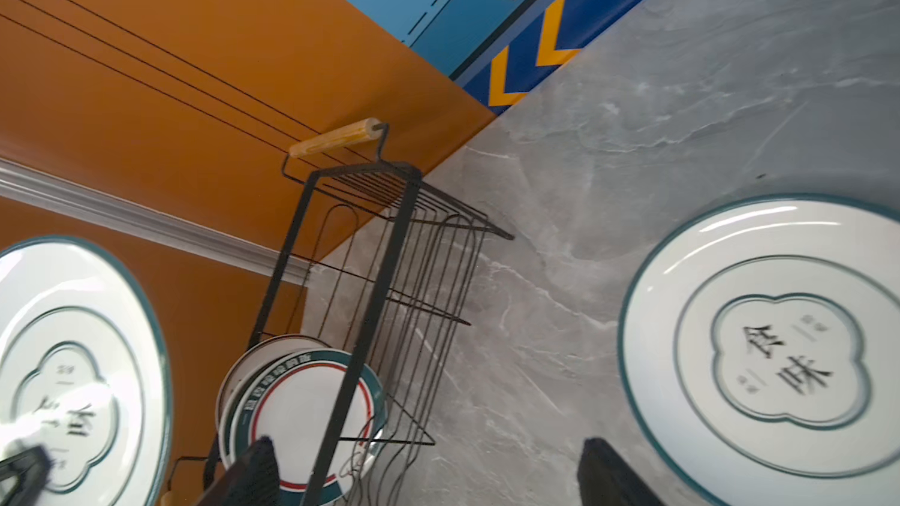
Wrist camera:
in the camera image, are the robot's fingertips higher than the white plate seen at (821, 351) No.
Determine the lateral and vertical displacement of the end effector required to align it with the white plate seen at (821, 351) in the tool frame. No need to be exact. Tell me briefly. You'd move 222 millimetres right and 73 millimetres down.
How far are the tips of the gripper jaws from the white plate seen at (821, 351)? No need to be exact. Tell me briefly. Looks like 259 millimetres.
